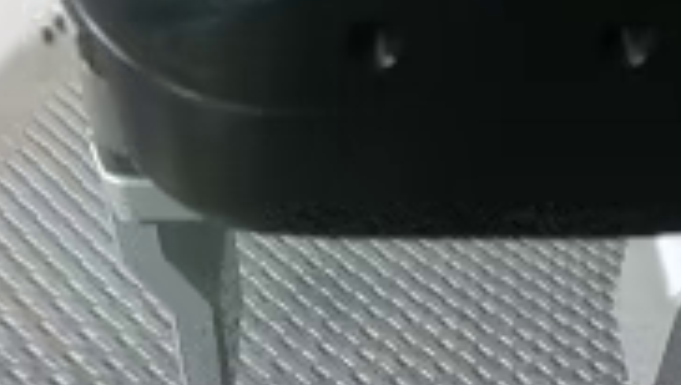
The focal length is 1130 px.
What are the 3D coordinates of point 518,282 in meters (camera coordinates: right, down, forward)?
(0.102, 0.051, 0.648)

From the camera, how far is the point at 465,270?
0.654 metres

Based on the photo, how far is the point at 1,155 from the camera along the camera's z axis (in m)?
0.728

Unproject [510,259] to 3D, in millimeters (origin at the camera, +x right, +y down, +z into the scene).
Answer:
(100, 40, 669)

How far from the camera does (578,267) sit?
0.667 metres

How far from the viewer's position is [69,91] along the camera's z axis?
2.703ft

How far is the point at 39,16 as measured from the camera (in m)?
1.434

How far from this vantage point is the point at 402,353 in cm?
57.8

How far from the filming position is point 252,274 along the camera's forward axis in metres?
0.633

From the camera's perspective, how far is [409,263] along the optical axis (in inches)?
25.87

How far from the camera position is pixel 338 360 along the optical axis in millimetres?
570

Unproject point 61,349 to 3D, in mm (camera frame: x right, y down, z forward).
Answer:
(-138, 78, 559)
